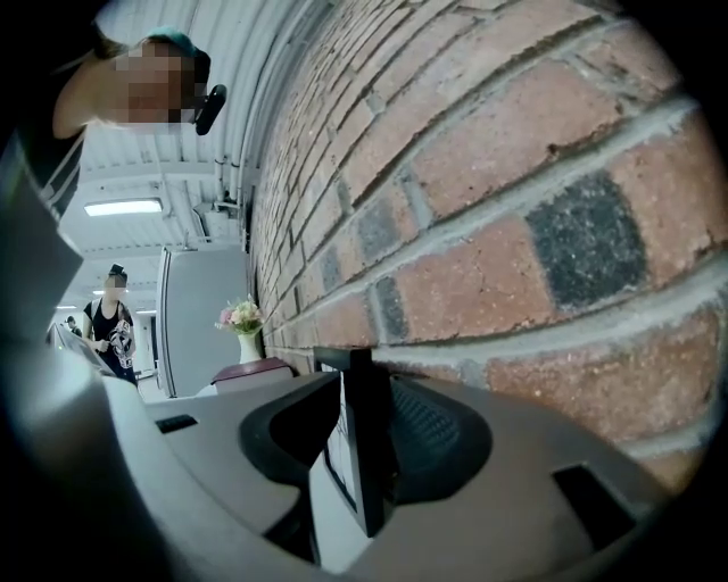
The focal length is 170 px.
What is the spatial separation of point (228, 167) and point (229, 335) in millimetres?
1634

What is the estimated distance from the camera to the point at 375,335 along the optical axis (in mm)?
127

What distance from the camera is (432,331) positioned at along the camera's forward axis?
0.292ft

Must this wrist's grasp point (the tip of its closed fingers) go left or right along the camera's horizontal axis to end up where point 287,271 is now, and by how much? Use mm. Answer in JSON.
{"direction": "left", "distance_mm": 155}

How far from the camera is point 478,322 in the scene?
0.229 ft

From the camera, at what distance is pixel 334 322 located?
0.178 meters

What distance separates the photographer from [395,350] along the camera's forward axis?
11.2 cm

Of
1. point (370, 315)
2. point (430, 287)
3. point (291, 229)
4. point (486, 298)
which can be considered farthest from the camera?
point (291, 229)

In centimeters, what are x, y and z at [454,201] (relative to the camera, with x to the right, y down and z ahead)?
(4.4, -4.2, 7.5)

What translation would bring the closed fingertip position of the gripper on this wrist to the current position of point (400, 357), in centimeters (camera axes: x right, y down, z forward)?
(3.0, -0.6, 0.1)

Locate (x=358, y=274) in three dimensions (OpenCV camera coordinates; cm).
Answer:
(-0.6, -1.0, 14.0)

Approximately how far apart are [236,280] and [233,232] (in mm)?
1930

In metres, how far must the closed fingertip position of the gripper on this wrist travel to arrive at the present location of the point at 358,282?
0.066

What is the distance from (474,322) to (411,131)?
12.2cm

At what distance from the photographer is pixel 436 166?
0.080 m

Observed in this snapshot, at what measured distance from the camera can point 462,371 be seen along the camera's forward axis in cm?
7.5

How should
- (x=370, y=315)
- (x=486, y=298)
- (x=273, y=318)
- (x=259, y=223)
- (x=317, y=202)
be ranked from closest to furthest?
(x=486, y=298) → (x=370, y=315) → (x=317, y=202) → (x=273, y=318) → (x=259, y=223)

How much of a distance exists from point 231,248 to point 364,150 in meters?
1.947

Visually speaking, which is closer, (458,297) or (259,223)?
(458,297)

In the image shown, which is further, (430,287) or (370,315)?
(370,315)

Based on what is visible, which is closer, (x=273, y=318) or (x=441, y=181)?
(x=441, y=181)

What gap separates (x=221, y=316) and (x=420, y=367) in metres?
0.644

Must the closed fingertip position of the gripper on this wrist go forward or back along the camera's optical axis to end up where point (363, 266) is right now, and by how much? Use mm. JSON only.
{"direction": "forward", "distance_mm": 29}

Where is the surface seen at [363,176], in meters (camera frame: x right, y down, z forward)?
(-0.002, -0.092, 0.129)

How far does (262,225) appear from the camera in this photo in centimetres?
74.9

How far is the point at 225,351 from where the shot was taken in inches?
29.94

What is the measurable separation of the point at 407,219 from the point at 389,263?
1.19 inches
